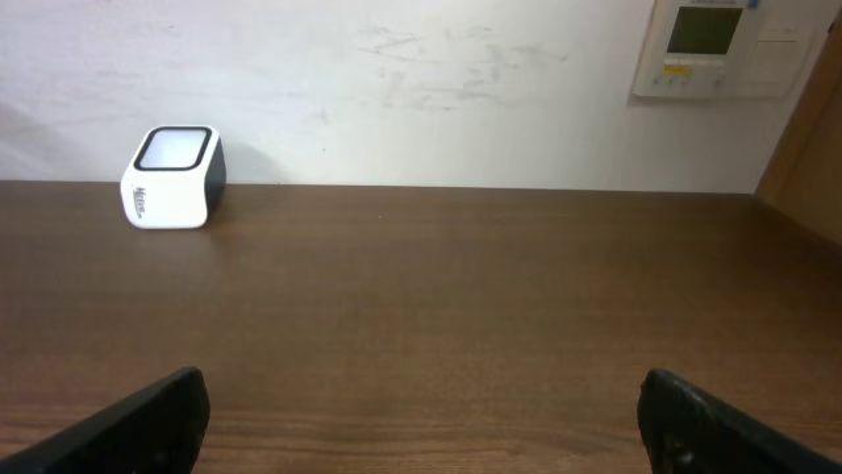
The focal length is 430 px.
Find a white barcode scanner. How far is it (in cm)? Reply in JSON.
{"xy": [174, 177], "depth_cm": 47.3}
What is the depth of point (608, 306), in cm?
40.3
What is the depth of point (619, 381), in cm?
32.2
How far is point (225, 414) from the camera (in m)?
0.283
